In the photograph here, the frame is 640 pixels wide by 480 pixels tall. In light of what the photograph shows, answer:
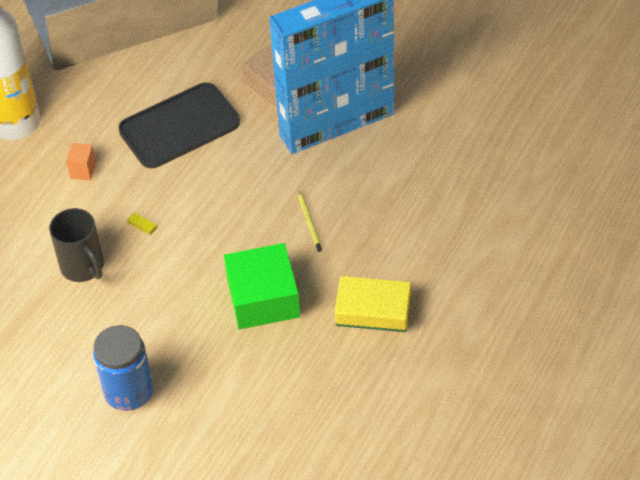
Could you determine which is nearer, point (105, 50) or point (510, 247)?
point (510, 247)

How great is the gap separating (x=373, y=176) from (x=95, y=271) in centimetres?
50.1

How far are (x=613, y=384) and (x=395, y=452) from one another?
356mm

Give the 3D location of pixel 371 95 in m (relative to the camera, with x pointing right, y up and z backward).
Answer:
(0.088, 0.248, -2.770)

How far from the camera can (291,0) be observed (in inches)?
119.03

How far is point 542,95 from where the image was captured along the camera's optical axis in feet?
9.36

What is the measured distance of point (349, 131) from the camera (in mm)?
2815

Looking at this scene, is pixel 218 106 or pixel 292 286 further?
pixel 218 106

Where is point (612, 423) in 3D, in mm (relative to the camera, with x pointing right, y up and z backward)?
(441, -277, -2439)

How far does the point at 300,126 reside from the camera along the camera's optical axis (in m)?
2.74

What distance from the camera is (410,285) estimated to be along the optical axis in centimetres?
256.5

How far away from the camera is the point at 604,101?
2.84m

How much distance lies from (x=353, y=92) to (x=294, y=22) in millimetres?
213

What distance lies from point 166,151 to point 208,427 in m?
0.56

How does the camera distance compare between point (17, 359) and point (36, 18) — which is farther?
point (36, 18)

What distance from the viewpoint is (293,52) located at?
102.41 inches

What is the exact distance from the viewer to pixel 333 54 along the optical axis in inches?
104.28
